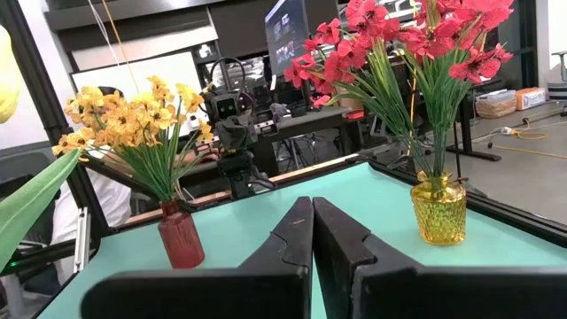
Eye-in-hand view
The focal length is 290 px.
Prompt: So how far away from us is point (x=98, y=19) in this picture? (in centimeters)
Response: 322.1 cm

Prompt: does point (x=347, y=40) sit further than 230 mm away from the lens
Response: yes

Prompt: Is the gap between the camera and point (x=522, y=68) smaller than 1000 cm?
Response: yes

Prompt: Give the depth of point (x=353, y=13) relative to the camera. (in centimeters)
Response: 30.1 cm

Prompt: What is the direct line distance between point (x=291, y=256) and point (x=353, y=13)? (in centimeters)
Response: 30.3 cm

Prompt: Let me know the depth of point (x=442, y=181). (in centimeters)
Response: 39.2 cm

